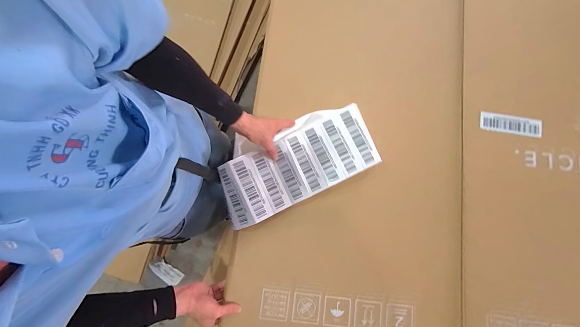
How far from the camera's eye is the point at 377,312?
587 millimetres

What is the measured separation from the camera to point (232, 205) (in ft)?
1.979

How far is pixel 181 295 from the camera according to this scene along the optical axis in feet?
1.694

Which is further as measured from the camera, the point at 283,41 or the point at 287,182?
the point at 283,41

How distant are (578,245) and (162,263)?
5.139 feet

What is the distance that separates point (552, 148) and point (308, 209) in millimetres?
621

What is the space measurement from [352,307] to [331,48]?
940mm

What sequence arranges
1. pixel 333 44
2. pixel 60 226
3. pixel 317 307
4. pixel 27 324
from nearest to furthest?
pixel 60 226 < pixel 27 324 < pixel 317 307 < pixel 333 44

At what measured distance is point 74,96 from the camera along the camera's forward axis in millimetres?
185

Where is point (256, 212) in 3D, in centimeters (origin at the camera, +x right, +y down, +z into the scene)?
(-7.7, 11.2, 59.3)

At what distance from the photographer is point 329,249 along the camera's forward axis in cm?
61.0

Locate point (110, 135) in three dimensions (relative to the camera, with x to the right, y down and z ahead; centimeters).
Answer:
(-15.9, -2.5, 22.8)

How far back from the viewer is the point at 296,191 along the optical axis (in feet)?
2.015

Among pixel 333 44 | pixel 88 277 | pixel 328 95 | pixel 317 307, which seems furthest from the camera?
pixel 328 95

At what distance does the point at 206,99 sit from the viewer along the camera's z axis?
1.555ft

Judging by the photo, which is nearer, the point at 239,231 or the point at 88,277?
the point at 88,277

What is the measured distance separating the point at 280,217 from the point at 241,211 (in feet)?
0.321

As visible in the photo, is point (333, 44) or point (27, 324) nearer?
point (27, 324)

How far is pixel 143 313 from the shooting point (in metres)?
0.473

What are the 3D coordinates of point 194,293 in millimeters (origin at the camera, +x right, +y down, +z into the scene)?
(-196, 266, 526)

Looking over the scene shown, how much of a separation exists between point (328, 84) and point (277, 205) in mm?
734

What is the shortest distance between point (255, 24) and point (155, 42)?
49.02 inches

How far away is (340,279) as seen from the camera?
59.6 cm
